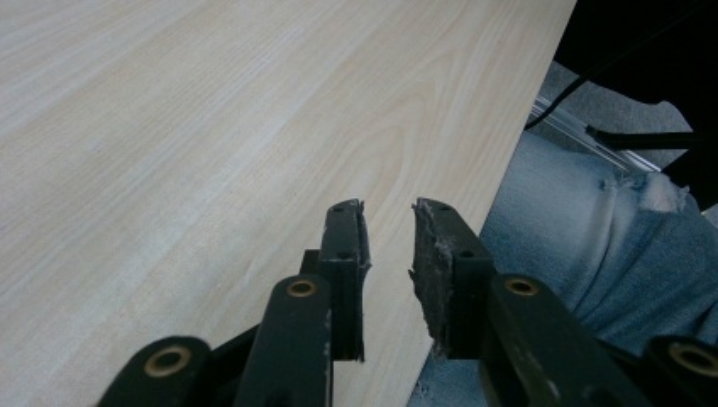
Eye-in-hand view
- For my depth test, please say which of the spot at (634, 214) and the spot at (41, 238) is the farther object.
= spot at (634, 214)
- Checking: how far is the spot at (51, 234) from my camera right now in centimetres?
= 15.3
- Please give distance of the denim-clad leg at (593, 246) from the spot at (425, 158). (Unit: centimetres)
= 15.6
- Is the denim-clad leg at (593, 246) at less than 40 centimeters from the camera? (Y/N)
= Y
